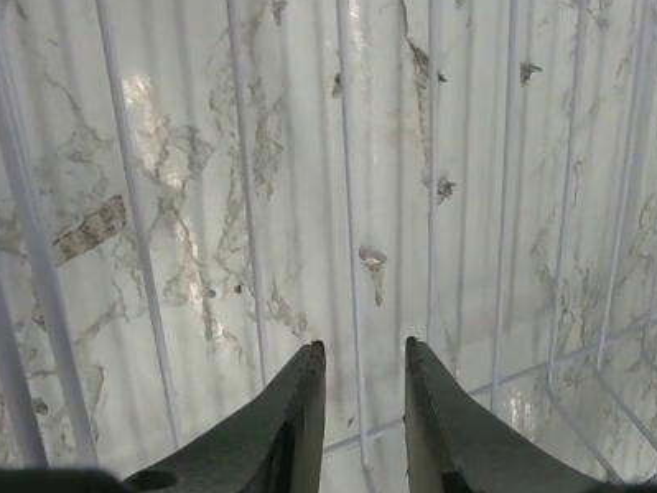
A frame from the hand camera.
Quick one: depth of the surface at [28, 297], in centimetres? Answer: 17.3
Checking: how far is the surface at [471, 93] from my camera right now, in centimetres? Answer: 23.2
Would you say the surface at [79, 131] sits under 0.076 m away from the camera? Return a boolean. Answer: false
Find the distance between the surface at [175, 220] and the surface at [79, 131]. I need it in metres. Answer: 0.035
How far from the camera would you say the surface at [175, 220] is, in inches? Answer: 7.4
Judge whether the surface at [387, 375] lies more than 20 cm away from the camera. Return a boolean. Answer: true
